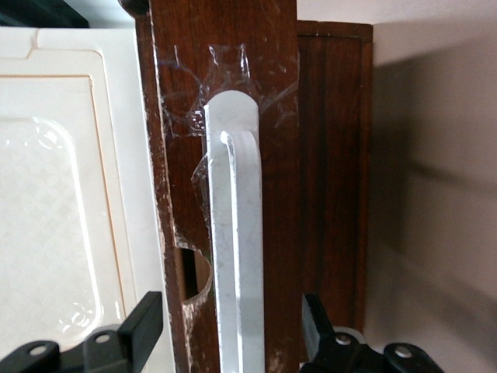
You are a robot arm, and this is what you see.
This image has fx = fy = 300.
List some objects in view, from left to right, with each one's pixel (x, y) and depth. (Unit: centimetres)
1. white paneled door: [80, 248], 27.0 cm
2. white door handle: [233, 154], 14.7 cm
3. brown wooden door: [314, 172], 29.0 cm

